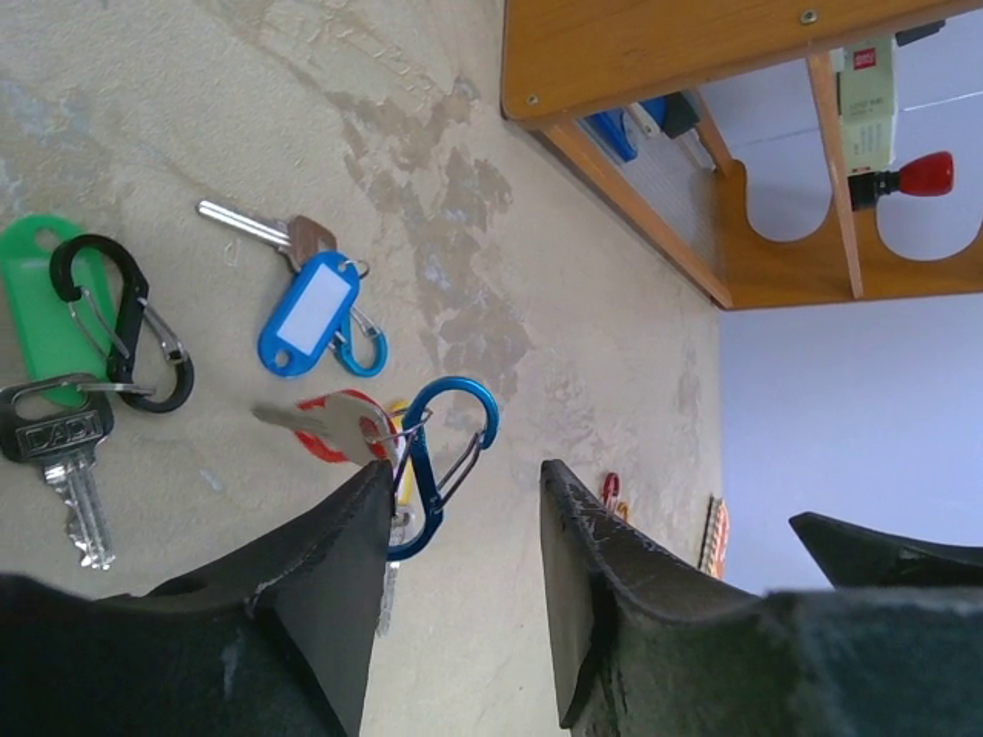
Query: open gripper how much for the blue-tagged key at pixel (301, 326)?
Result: Approx. 0.022 m.
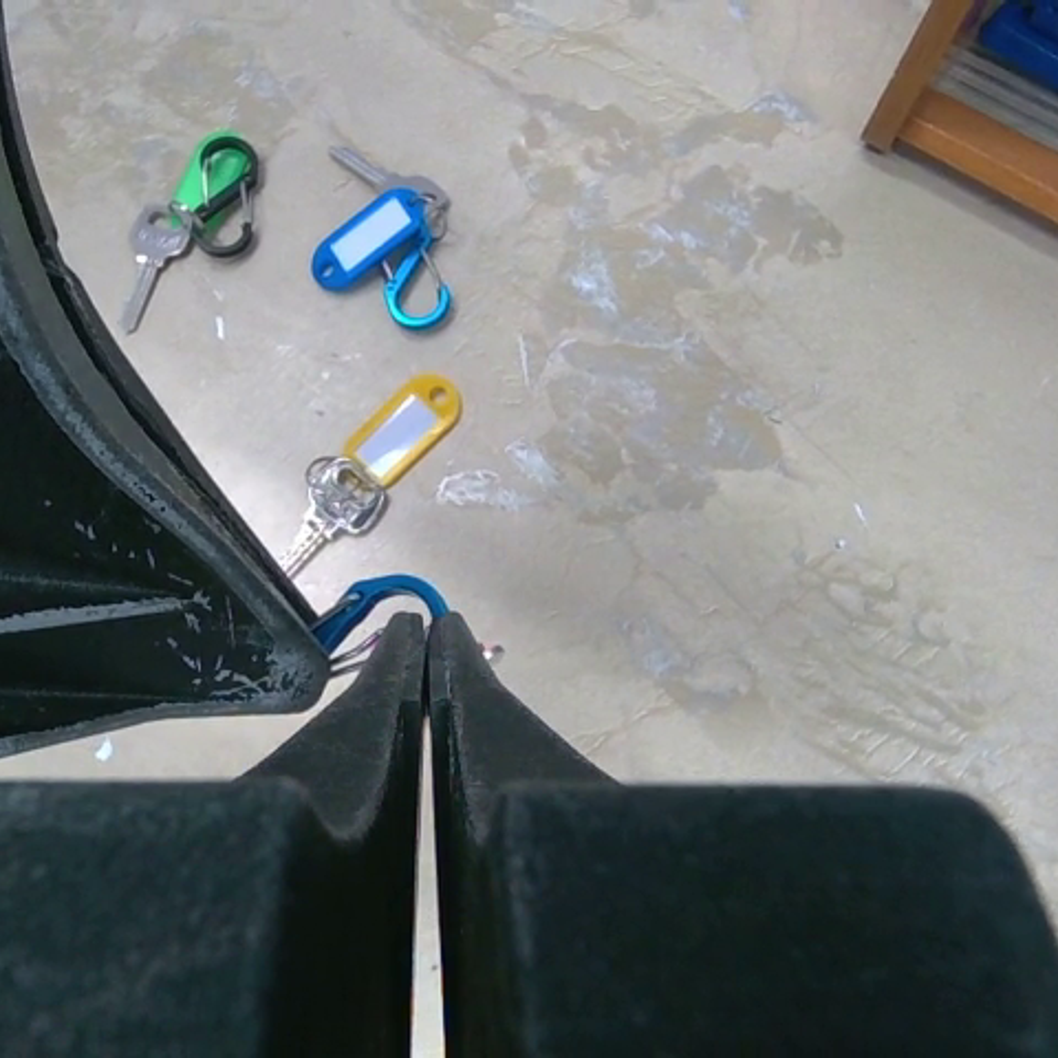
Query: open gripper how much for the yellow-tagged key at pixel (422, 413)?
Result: Approx. 0.022 m.
